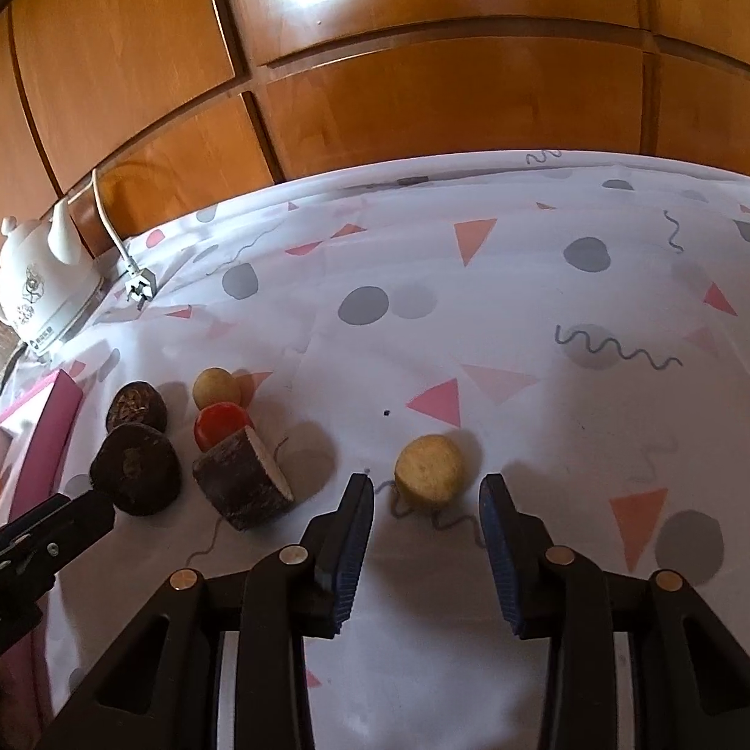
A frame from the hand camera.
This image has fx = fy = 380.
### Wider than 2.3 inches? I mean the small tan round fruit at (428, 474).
No

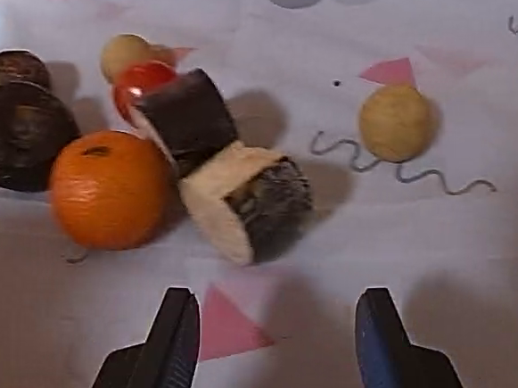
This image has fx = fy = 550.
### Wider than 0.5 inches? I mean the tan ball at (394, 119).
Yes

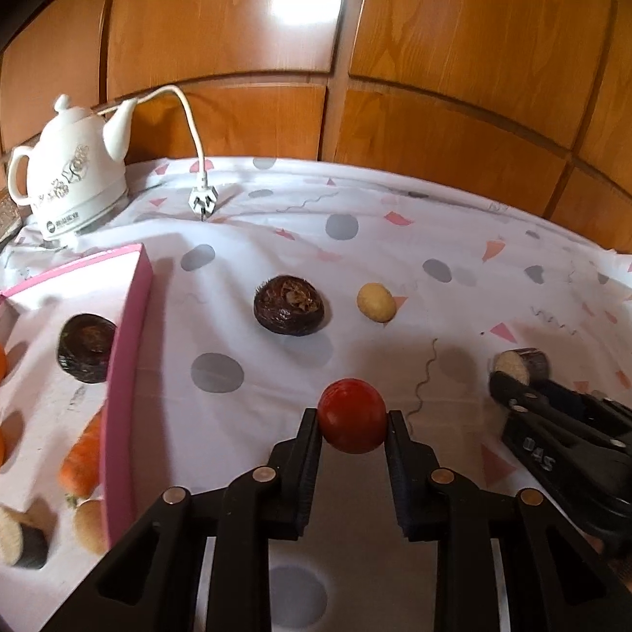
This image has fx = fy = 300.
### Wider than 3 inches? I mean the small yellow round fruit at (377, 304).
No

